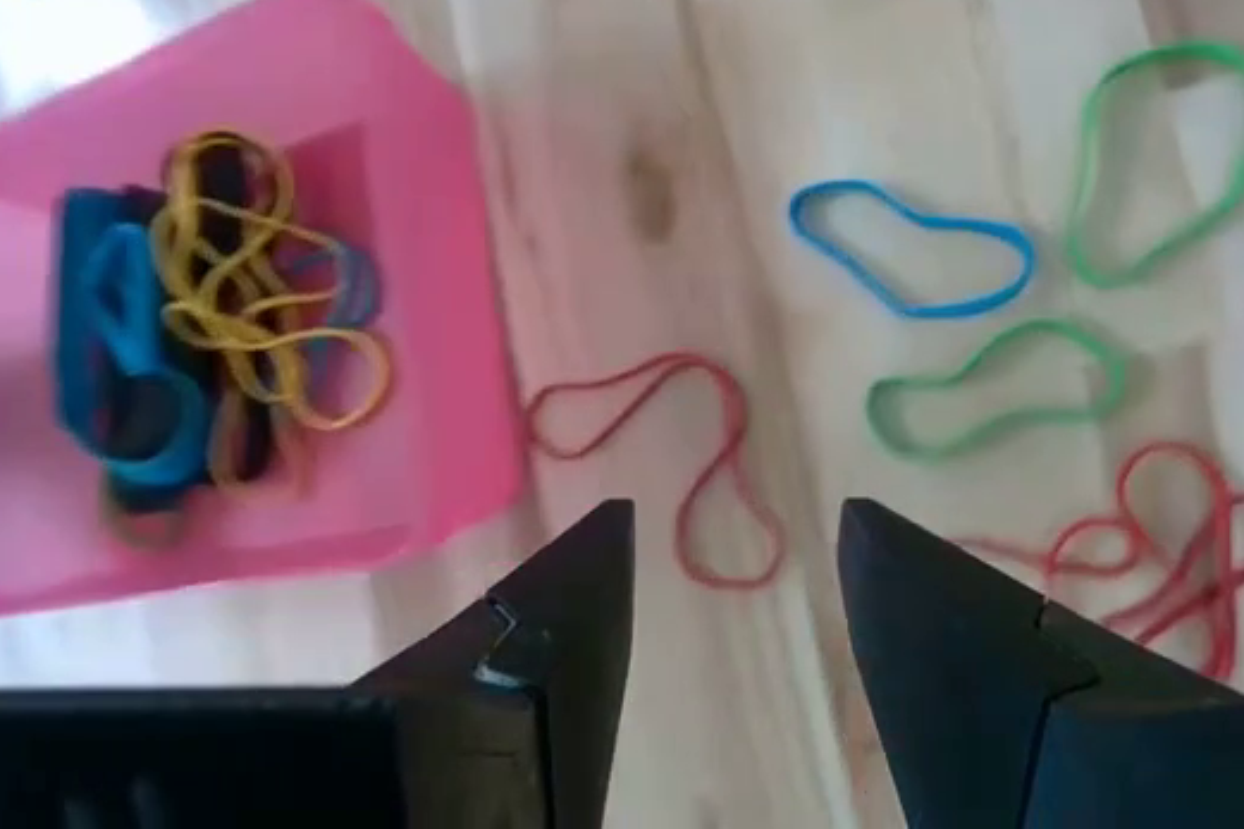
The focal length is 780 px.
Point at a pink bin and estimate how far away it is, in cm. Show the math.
Position in the image: (297, 72)
Endpoints: (156, 51), (222, 580)
Apparent size = √((222 − 156)² + (580 − 51)²) = 533 px
Physical size ≈ 21.2 cm
Distance from the camera = focal length × physical size / apparent size = 780 × 21.2 / 533 = 31.0 cm
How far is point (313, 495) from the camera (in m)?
0.317
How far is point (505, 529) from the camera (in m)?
0.286
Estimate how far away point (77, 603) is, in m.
0.339
